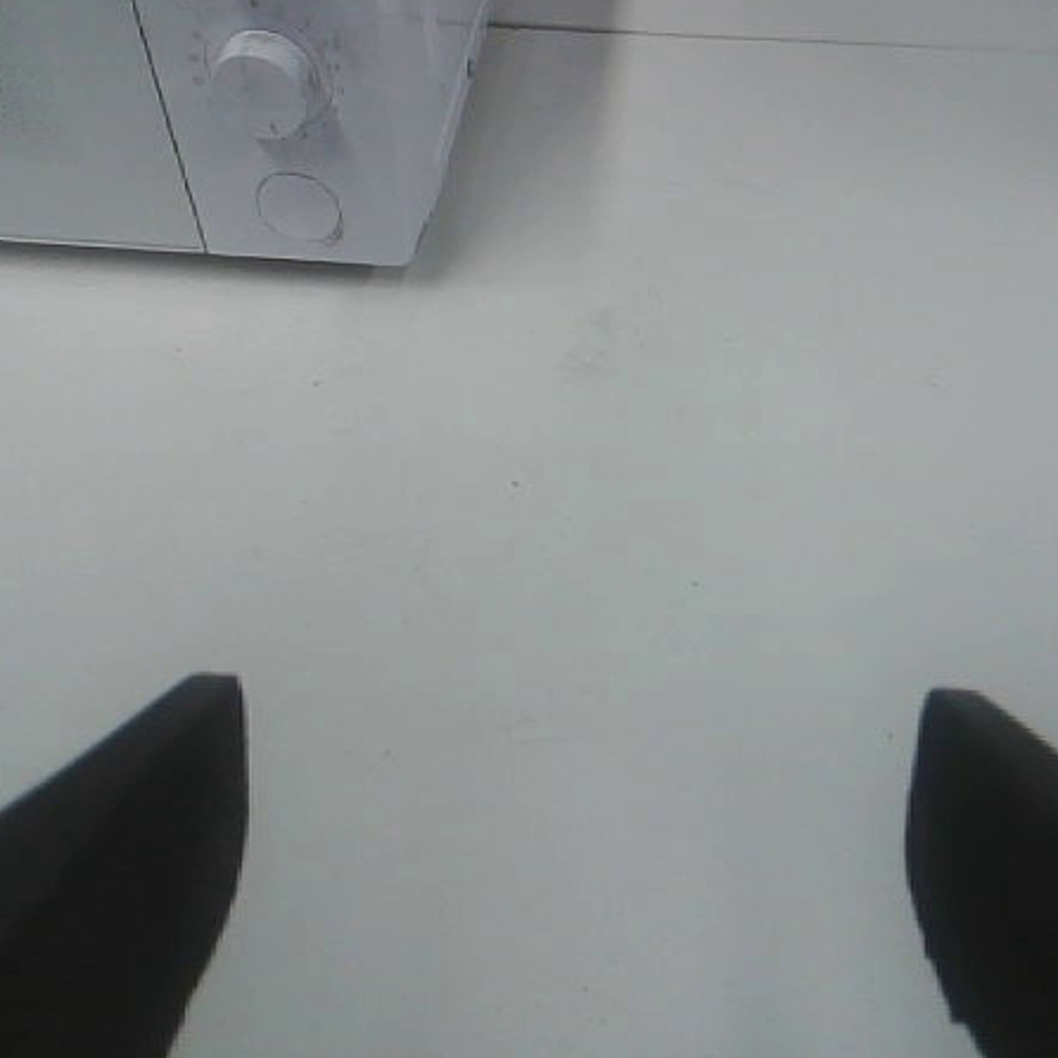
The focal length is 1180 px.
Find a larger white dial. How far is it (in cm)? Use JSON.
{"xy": [266, 84], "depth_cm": 44.5}
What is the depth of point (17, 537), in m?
0.441
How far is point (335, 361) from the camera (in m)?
0.504
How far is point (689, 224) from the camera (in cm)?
56.7
